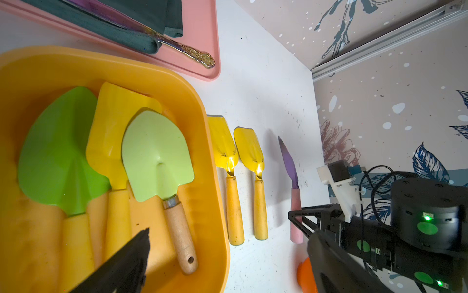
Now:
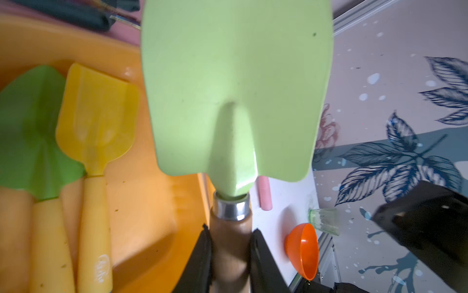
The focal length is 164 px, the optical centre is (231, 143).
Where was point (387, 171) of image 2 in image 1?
hidden
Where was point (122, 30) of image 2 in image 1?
[165, 52]
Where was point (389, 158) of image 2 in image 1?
hidden
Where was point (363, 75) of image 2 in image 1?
[387, 104]
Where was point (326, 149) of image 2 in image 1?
hidden
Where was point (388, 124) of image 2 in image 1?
[415, 156]
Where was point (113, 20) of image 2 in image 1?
[160, 44]
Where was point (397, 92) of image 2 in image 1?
[425, 124]
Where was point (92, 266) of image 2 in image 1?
hidden
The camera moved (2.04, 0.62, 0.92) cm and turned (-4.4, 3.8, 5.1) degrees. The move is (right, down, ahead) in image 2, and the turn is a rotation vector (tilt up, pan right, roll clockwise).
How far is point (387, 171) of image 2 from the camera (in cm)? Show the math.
Same point in image 1: hidden, so can't triangulate
Estimated depth ≈ 55.1 cm
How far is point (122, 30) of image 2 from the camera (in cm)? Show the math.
Same point in image 1: (165, 52)
Lens distortion: small, but non-square pixels can throw off triangulation
Estimated depth ≈ 21.6 cm
